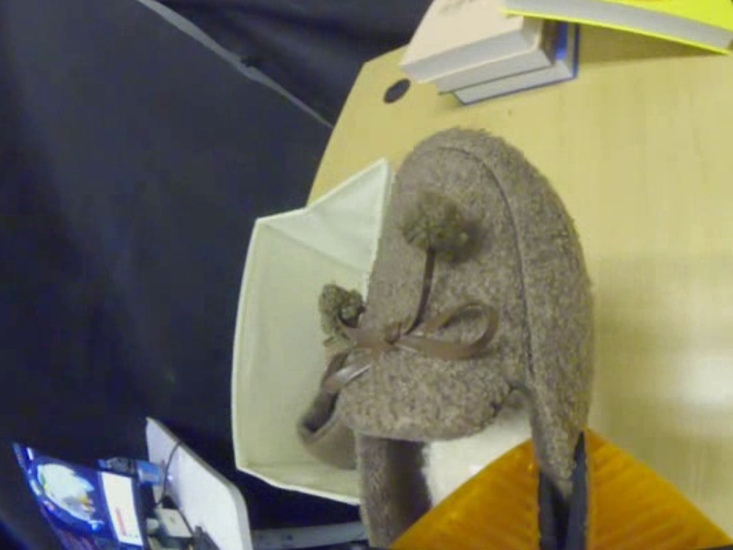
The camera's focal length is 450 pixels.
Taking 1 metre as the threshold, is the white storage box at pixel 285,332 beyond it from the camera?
No

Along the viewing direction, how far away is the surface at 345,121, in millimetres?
Its depth is about 801 millimetres.

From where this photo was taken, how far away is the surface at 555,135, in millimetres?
Maybe 445 millimetres.

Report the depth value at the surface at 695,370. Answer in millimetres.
263 millimetres or so.

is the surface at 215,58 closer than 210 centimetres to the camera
Yes

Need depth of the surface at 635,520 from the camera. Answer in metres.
Roughly 0.08 metres from the viewpoint.

